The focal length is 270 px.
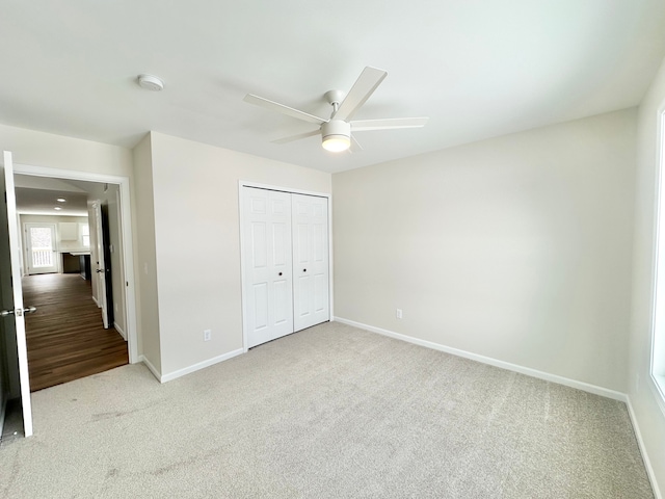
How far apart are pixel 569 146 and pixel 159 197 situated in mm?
3766

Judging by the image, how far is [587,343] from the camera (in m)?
2.37

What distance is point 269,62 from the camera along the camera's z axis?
5.07 ft

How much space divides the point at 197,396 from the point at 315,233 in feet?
8.31

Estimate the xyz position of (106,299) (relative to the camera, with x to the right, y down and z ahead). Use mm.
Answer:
(-3487, 778, 4180)

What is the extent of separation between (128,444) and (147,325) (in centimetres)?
132

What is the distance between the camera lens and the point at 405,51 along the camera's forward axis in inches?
58.0

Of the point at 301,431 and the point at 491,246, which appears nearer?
the point at 301,431

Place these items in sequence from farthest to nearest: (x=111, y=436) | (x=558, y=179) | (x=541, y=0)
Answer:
(x=558, y=179) > (x=111, y=436) > (x=541, y=0)

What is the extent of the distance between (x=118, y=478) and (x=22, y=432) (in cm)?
105

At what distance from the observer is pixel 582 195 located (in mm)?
2348

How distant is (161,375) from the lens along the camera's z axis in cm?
261

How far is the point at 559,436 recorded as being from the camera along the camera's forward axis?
187 cm

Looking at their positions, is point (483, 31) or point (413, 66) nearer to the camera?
point (483, 31)

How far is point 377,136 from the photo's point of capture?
8.79 feet

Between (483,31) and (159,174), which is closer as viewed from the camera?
(483,31)

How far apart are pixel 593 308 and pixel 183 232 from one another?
384 centimetres

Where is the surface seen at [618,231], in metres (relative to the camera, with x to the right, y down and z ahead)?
(2.34, -0.15, 2.21)

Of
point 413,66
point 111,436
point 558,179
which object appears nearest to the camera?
point 413,66

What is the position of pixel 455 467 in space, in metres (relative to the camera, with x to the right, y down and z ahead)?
(0.75, 1.32, 1.64)

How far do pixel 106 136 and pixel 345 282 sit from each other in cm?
330

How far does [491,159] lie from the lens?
281cm

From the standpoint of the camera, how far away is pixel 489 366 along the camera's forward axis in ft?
9.44
